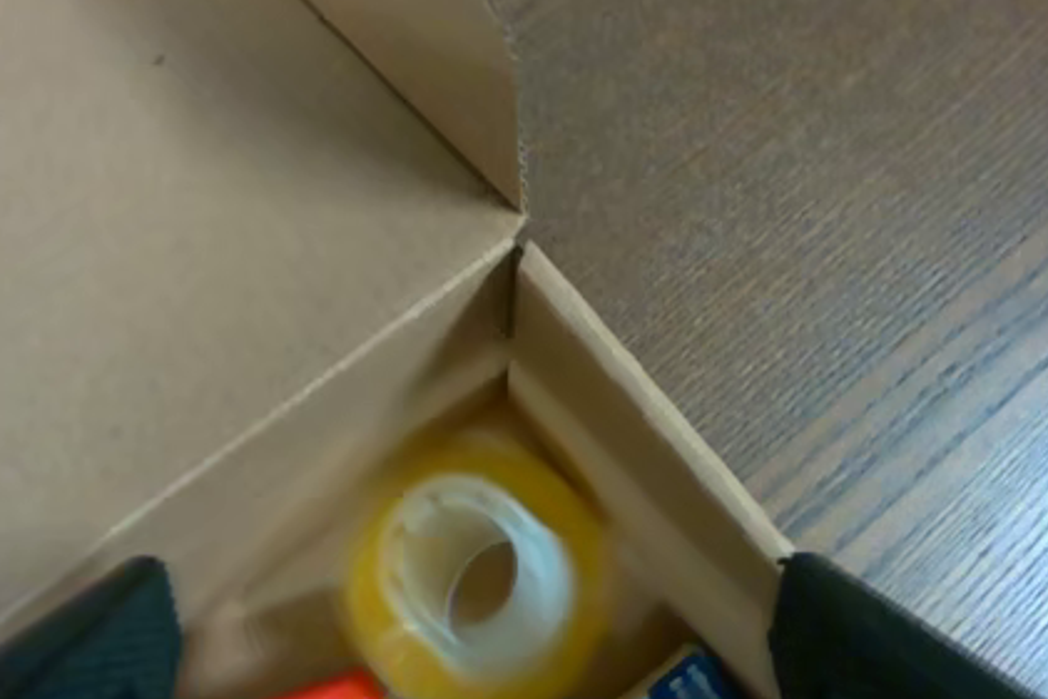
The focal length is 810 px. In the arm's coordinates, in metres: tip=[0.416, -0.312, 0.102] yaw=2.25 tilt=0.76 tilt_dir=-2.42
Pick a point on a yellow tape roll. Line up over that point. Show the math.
Yellow tape roll: at (486, 670)
Going straight down, the gripper lands at: (496, 580)
Error right in the picture ≈ -0.002 m
Error up in the picture ≈ -0.020 m
Picture right, in the arm's axes = (cos(yaw), sin(yaw)) = (cos(2.25), sin(2.25)) = (-0.628, 0.778)
Picture up, in the arm's axes = (-sin(yaw), cos(yaw)) = (-0.778, -0.628)
Move = error right × picture right + error up × picture up = -0.002 × (-0.628, 0.778) + (-0.020) × (-0.778, -0.628) = (0.017, 0.011) m
Goal = tip + move = (0.416, -0.312) + (0.017, 0.011) = (0.433, -0.301) m
Distance to move = √(0.017² + 0.011²) = 0.02025 m
Lined up to begin with (within 0.02 m)? 0.02025 ≥ 0.02, so no
